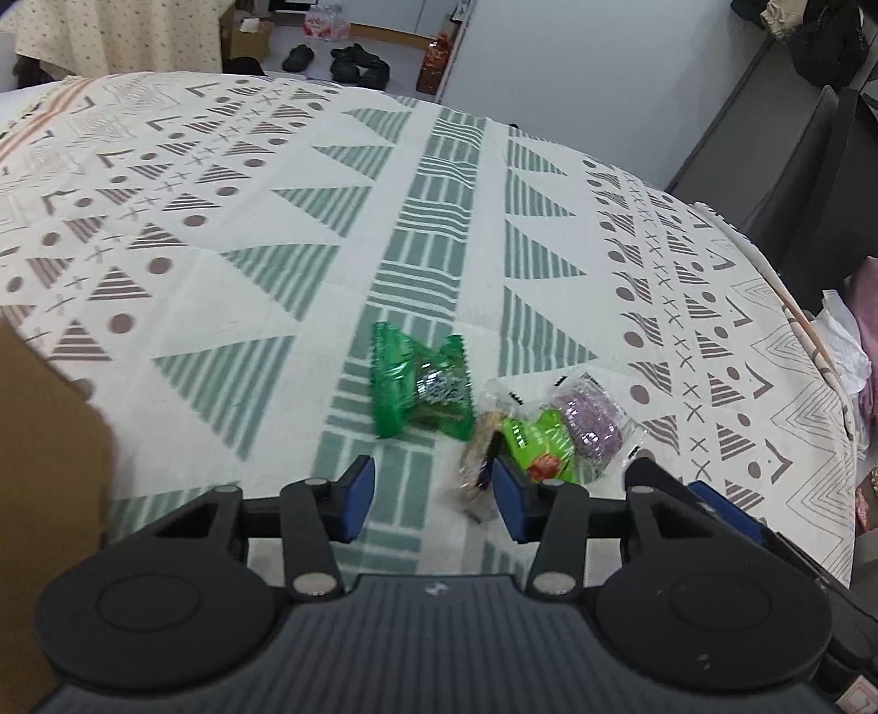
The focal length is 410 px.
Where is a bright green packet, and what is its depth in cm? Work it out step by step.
Position in the image: (418, 385)
Opposite edges: (371, 379), (469, 382)
Apparent span = √((469 − 371)² + (382 − 379)²) = 98 px
Real span ≈ 4.4 cm
Distance = focal length × real span / apparent span = 410 × 4.4 / 98 = 18.4 cm
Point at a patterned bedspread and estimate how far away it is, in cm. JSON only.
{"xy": [206, 241], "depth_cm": 22.3}
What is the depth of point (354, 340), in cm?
21.4
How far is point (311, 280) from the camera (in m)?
0.229
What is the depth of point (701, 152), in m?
1.092
